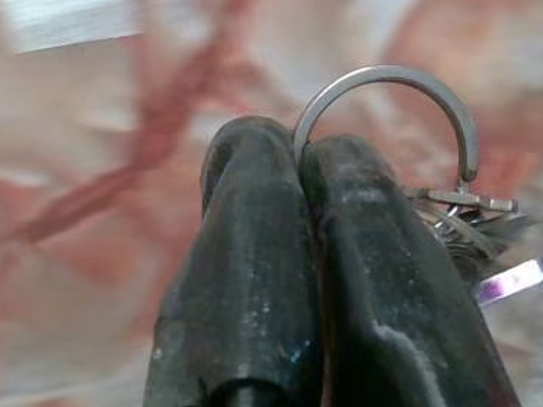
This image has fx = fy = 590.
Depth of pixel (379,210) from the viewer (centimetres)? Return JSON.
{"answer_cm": 7.1}

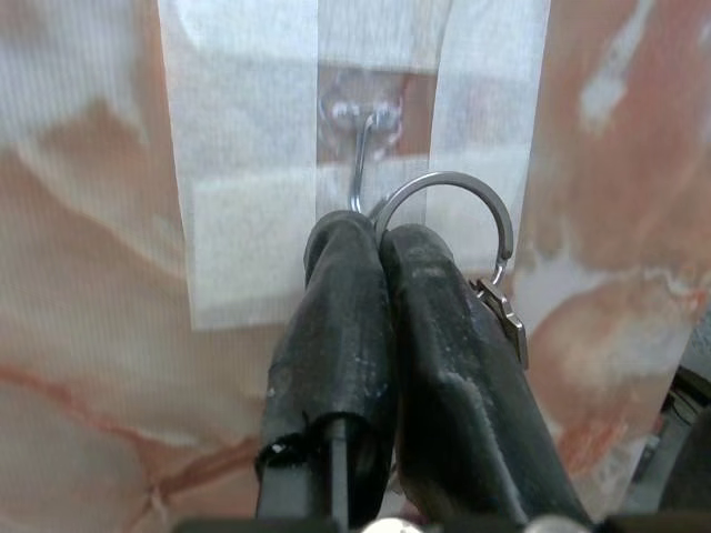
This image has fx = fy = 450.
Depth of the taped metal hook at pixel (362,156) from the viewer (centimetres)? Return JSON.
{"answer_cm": 11.1}

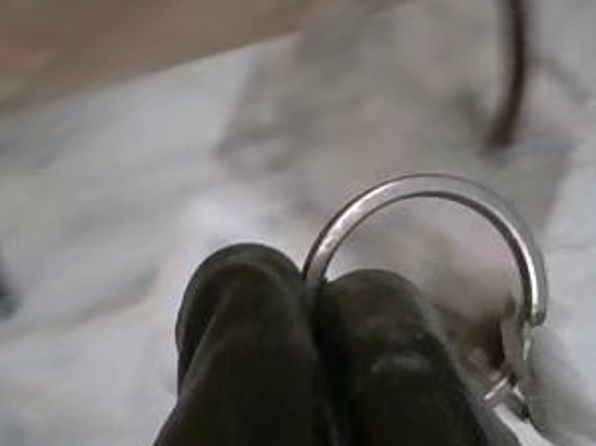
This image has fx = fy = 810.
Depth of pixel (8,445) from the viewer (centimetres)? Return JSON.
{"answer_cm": 65.6}

